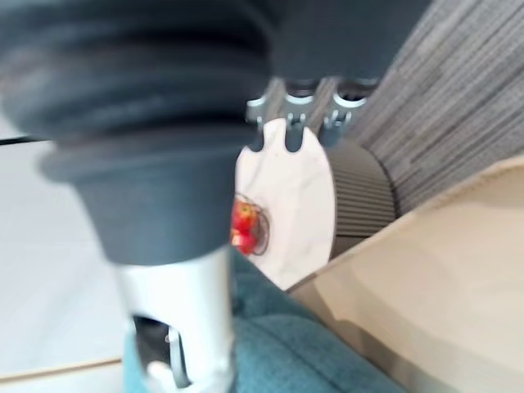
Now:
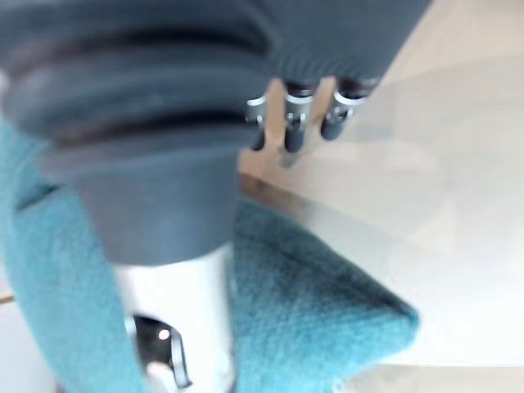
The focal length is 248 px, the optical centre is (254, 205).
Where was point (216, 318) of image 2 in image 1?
on the gripper
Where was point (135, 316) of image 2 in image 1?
on the gripper
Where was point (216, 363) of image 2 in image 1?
on the gripper
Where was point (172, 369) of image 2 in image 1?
moved
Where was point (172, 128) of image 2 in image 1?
on the gripper
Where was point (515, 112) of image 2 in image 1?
out of view
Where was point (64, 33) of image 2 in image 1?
on the gripper
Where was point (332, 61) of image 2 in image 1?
on the gripper
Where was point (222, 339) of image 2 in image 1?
on the gripper
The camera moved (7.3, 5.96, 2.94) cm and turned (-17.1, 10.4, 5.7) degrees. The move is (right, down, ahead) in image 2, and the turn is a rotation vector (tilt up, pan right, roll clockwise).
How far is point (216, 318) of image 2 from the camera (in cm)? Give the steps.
Match in image 1: it moves with the camera, so can't triangulate
Depth ≈ 7.0 cm
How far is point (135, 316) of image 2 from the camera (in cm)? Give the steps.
Match in image 1: it moves with the camera, so can't triangulate
Depth ≈ 6.7 cm
